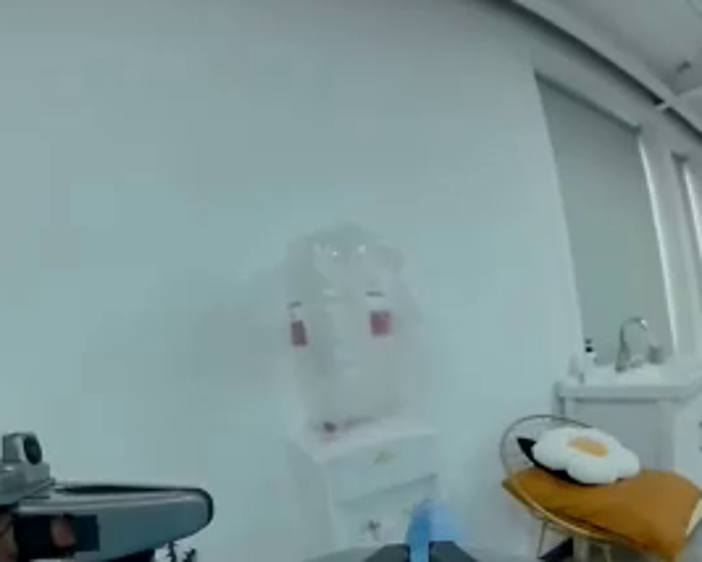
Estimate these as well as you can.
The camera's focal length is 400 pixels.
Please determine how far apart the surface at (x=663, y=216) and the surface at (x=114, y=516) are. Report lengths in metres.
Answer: About 3.512m.
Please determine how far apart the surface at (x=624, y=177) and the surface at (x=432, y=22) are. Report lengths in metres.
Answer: About 1.780m.
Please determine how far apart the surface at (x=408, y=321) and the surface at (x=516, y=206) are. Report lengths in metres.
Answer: About 0.901m.
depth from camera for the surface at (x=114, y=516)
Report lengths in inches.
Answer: About 6.6in.
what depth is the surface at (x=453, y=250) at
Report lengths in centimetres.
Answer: About 136.0cm.
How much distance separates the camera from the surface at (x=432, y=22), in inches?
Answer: About 62.8in.
